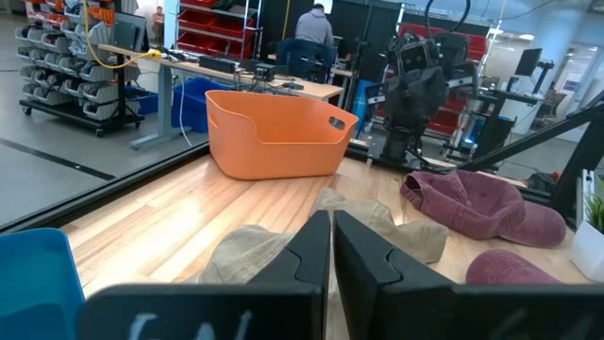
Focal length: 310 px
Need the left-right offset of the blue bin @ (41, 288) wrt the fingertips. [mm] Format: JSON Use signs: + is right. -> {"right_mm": -226}
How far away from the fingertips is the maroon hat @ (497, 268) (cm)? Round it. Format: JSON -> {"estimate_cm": 34}
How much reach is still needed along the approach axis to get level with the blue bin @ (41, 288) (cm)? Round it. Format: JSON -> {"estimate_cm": 10}
